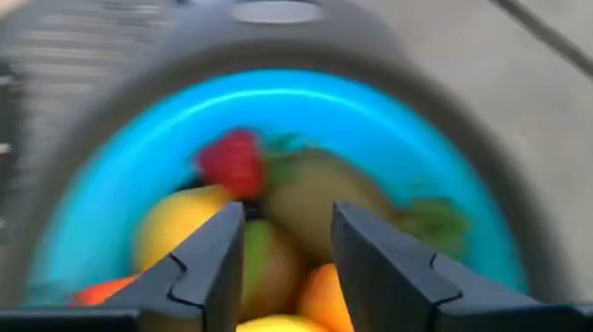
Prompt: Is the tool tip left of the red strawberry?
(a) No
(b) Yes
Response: a

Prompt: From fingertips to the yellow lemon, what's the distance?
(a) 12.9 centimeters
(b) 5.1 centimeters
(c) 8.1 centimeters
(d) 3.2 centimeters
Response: c

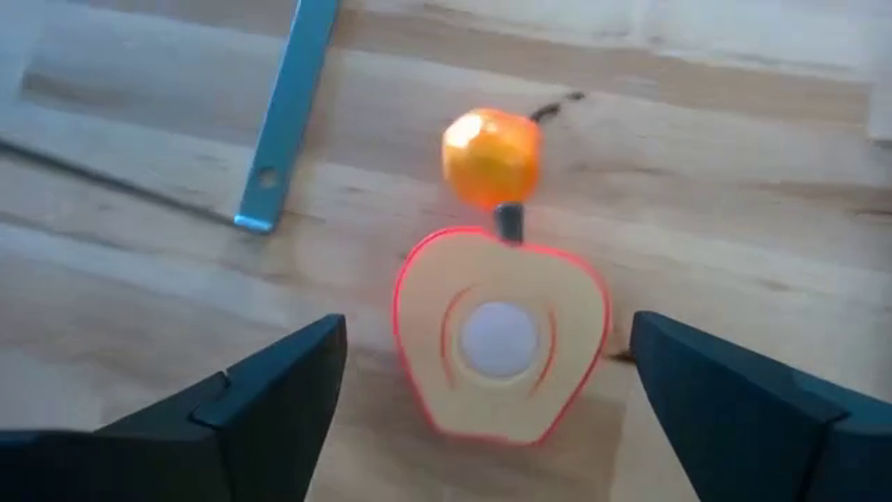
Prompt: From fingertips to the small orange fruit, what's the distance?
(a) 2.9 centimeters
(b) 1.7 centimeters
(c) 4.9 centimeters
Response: c

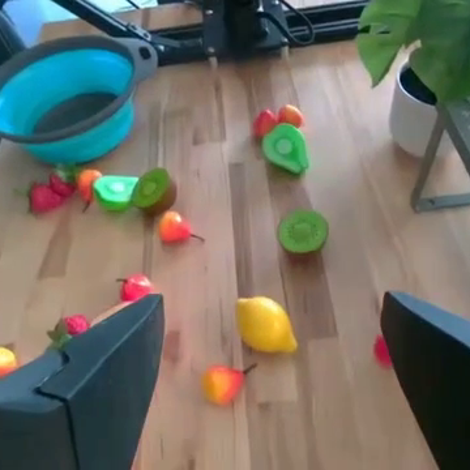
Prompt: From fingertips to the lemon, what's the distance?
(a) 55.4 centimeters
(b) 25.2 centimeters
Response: b

